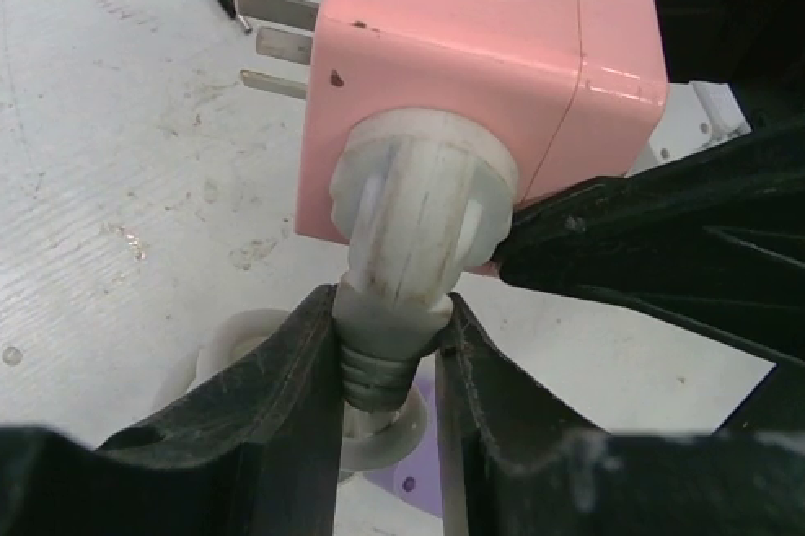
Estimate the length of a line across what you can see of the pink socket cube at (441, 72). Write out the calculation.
True size ≈ 5.7 cm
Endpoints: (314, 41), (656, 124)
Size in the image = √((656 - 314)² + (124 - 41)²) = 352 px
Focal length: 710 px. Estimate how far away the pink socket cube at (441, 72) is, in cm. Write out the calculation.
Distance = focal length × true size / size in the image = 710 × 5.7 / 352 = 11.5 cm
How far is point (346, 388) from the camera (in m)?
0.091
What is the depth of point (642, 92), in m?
0.114
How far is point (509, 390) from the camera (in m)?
0.090
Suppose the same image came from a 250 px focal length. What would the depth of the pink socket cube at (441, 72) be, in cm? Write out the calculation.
Distance = focal length × true size / size in the image = 250 × 5.7 / 352 = 4.0 cm
